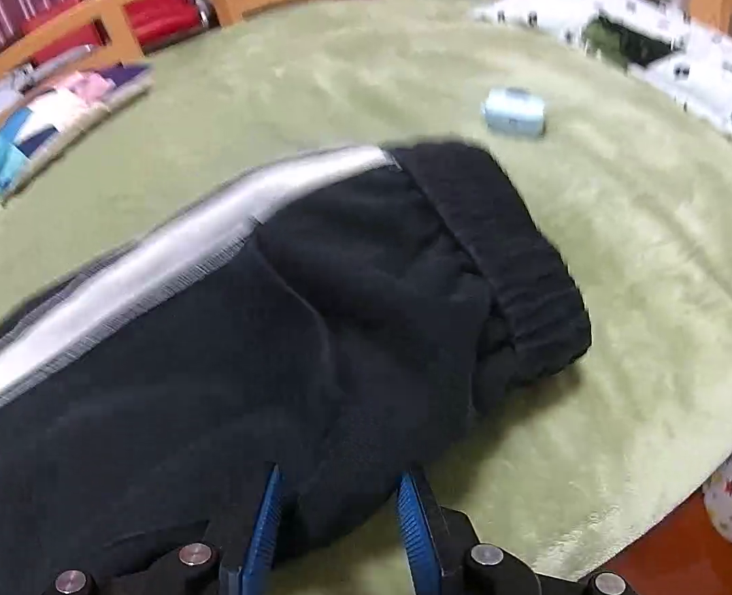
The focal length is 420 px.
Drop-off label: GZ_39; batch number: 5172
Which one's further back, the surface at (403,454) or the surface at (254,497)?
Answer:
The surface at (403,454)
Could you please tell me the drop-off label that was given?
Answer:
GZ_39
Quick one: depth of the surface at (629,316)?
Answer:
218mm
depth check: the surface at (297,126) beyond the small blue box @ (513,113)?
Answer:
Yes
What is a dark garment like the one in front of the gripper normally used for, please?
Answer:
Wearing as clothing
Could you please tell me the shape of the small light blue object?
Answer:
It is roughly a rectangular block with rounded edges.
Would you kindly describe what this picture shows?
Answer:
A gripper with two blue-padded fingers is positioned over a dark garment with a white stripe, lying on a light green, fuzzy covering with a few other items around it.
